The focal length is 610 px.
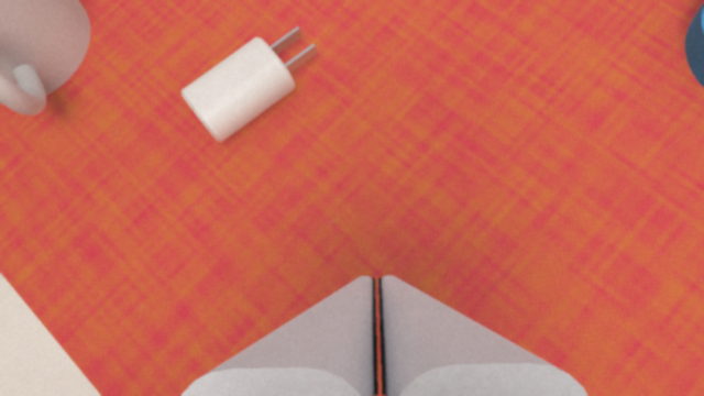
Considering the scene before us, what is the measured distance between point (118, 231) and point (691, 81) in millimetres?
268

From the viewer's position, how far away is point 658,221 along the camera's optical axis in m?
0.253

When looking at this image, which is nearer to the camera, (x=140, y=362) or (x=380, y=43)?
(x=140, y=362)

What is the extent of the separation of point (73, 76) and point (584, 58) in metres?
0.253

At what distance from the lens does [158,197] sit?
286 mm

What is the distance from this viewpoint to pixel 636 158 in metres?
0.263

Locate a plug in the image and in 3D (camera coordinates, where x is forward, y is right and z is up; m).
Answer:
[244,85], at (0.274, -0.048, 0.051)

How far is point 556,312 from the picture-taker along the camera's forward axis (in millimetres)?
247

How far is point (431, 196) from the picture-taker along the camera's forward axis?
27.0 cm

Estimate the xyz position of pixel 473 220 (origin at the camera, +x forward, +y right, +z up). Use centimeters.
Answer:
(26.4, 5.2, -1.0)

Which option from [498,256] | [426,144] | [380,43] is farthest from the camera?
[380,43]

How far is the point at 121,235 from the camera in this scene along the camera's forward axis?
28.2cm

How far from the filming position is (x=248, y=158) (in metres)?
0.287

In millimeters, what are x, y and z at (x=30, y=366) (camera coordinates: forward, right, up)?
(268, -141, -74)

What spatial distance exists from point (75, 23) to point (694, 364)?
31.9 cm

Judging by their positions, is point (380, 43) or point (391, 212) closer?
point (391, 212)

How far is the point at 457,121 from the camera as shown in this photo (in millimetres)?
280

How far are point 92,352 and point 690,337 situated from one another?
24.6cm
